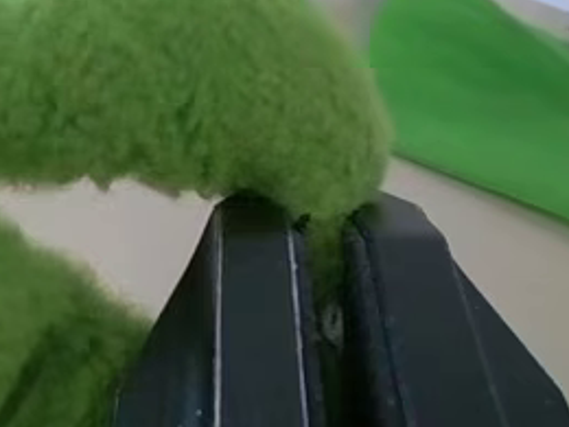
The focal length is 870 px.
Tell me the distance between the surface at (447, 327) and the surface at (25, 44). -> Best guess: 46mm.
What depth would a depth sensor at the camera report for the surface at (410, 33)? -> Close to 457mm.
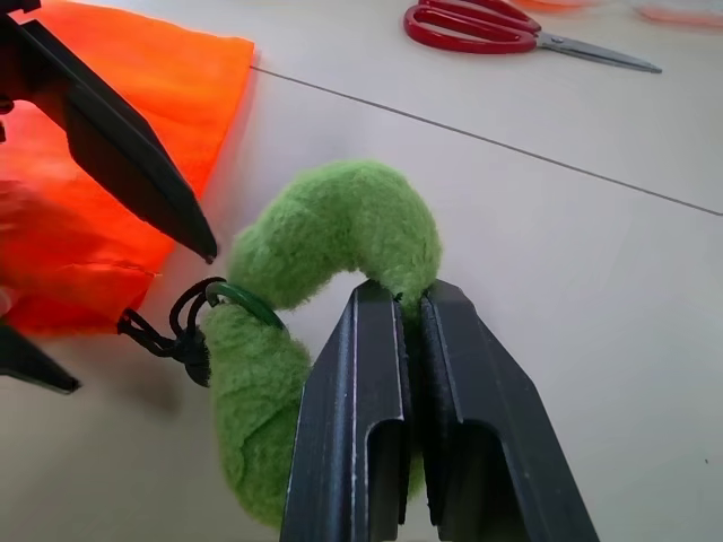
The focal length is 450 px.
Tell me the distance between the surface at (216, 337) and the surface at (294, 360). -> Best guess: 18mm.
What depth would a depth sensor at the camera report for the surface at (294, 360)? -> Close to 91mm.
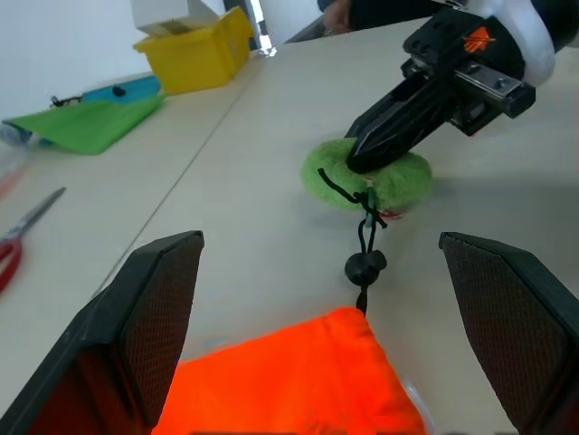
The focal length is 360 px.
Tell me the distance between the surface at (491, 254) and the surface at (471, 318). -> Best guess: 18mm.
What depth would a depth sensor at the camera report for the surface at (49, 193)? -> Close to 361mm.
